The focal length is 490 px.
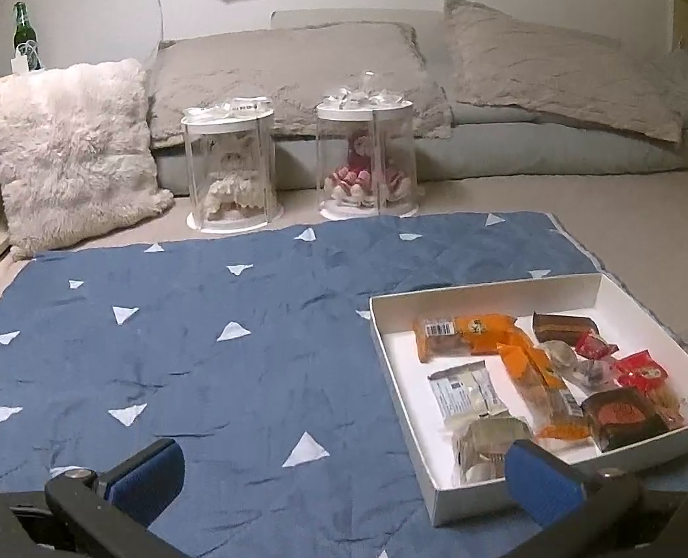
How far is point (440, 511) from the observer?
12.87 inches

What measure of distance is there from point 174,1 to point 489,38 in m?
0.884

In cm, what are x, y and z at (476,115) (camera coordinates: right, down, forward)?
(32.7, -41.2, 113.5)

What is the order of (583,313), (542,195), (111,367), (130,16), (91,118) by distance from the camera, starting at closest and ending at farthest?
(111,367) → (583,313) → (91,118) → (542,195) → (130,16)

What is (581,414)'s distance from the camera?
404 mm

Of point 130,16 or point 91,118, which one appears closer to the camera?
point 91,118

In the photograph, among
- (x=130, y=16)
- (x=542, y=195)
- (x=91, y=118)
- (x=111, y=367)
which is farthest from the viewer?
(x=130, y=16)

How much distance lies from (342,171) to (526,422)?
679 millimetres

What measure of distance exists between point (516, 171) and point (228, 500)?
106.4 cm

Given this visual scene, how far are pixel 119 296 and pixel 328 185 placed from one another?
1.571ft

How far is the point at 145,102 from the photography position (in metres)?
0.962

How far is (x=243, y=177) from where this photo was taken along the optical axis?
91.5 centimetres

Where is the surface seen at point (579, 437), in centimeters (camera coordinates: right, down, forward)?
(22.0, 14.3, 39.7)

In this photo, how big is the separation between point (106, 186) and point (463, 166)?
0.800 meters

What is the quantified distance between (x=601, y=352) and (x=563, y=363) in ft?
0.200

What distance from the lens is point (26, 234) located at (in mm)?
774

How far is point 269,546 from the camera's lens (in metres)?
0.326

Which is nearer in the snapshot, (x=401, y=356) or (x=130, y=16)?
(x=401, y=356)

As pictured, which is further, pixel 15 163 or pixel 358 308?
pixel 15 163

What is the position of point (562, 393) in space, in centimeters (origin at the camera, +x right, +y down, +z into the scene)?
(21.0, 10.5, 42.2)

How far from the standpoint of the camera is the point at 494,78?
1128 mm

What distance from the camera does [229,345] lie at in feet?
1.877

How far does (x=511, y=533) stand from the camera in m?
0.322
